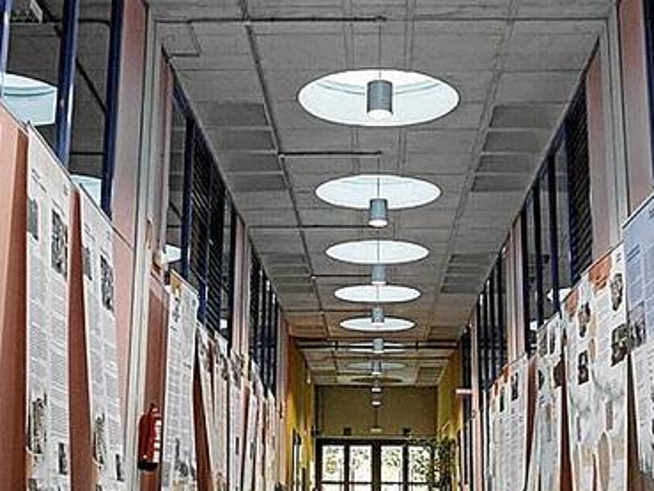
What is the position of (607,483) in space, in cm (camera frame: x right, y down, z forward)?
(199, 169, 883)

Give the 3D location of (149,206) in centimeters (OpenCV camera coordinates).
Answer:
(-142, -32, 1020)

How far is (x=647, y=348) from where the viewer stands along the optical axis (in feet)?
24.8

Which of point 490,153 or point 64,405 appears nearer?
point 64,405

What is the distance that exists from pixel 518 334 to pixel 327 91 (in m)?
4.97

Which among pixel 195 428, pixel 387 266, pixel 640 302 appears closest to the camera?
pixel 640 302

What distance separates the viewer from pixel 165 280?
10842 millimetres

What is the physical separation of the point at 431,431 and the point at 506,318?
21006 mm

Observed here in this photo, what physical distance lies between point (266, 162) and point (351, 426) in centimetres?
2441

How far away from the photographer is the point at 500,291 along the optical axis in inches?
713

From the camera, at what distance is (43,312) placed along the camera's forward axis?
260 inches

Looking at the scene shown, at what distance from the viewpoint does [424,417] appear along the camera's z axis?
37.5m

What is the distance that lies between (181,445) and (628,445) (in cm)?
442

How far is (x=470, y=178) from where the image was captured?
14227mm

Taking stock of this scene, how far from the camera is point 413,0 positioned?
9489 mm

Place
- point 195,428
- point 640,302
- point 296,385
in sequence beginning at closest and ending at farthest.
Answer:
point 640,302, point 195,428, point 296,385

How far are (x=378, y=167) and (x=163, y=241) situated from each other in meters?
3.73

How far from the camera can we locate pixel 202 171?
43.9 ft

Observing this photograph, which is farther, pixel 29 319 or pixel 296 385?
pixel 296 385

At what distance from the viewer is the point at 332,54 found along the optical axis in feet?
35.1

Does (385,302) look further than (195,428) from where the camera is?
Yes

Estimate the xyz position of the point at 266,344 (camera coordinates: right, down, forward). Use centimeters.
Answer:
(-96, 161, 2060)

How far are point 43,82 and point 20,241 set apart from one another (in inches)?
185
